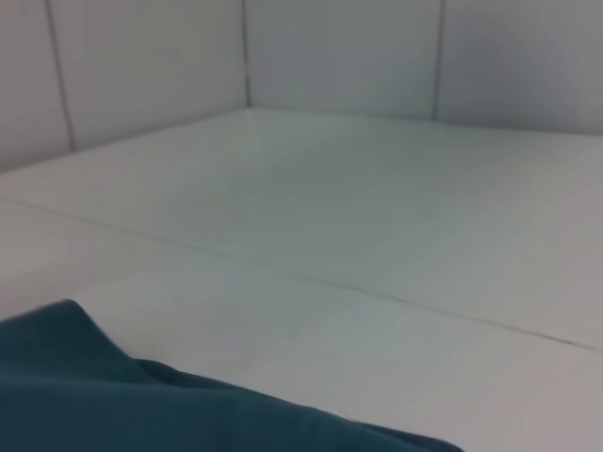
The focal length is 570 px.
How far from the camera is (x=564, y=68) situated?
837 millimetres

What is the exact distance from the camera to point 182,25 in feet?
3.245

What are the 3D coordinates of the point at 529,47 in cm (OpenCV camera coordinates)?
(33.0, -26.8, 85.2)

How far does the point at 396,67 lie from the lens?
97.2 cm

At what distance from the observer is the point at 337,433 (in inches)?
10.17

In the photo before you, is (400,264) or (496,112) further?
(496,112)

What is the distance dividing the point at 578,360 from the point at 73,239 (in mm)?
428

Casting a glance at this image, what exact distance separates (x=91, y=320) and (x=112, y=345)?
3.5 centimetres

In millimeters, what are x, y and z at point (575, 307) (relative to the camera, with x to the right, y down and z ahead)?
(182, 54, 391)

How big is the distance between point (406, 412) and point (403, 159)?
20.58 inches

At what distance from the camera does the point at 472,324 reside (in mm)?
377

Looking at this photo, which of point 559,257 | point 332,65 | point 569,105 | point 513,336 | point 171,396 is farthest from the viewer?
point 332,65

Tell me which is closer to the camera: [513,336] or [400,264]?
[513,336]

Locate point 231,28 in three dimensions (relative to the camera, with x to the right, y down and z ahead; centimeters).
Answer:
(-14.1, -37.6, 108.1)

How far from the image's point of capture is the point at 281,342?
364 millimetres

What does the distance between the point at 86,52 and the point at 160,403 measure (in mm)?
722

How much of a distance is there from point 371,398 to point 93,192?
47.8 cm

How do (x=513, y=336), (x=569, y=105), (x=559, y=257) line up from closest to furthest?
(x=513, y=336), (x=559, y=257), (x=569, y=105)

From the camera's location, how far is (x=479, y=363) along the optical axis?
33.5 cm

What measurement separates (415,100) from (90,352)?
0.771m

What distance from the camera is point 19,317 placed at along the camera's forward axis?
0.372 meters

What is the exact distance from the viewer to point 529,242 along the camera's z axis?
1.634 ft

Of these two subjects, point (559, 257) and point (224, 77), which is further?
point (224, 77)
